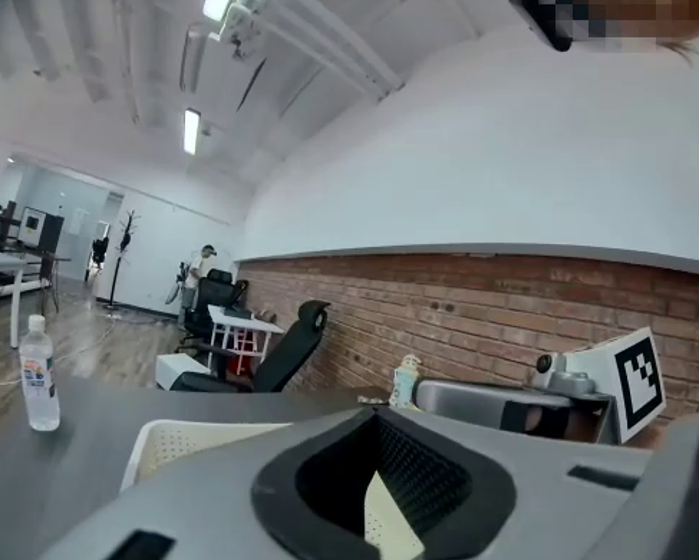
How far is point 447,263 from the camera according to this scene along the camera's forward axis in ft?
2.975

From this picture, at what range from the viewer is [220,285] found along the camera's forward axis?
2931 millimetres

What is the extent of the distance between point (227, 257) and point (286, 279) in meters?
2.976

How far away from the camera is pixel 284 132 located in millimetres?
2770

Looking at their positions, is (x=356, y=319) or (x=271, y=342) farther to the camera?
(x=271, y=342)

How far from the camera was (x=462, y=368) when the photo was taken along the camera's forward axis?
722 millimetres

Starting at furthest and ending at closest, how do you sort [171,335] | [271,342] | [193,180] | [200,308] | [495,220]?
[193,180]
[171,335]
[200,308]
[271,342]
[495,220]

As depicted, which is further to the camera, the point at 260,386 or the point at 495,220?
the point at 260,386

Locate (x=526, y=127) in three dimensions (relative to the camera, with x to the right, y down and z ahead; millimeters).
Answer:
(682, -638, 620)

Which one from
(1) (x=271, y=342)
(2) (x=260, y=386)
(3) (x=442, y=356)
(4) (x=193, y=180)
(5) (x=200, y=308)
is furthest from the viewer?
(4) (x=193, y=180)

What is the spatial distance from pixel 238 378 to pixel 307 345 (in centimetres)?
174.8

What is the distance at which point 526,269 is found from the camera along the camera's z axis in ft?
2.115

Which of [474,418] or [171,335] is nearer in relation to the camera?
[474,418]

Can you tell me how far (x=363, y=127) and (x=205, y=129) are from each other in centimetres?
262.2

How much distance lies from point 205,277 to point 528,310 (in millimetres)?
3405

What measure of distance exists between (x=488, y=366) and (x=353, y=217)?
41.84 inches

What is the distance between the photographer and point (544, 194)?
0.536 meters

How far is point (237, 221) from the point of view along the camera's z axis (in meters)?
4.466

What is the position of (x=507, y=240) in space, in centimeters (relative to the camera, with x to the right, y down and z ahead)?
(51.0, -14.0, 60.5)

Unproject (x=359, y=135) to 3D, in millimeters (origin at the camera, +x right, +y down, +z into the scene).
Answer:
(63, -1173, 1613)

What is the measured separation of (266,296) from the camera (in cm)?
255.5

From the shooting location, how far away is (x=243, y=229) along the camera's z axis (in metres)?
4.399

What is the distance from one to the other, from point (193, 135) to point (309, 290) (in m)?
3.060
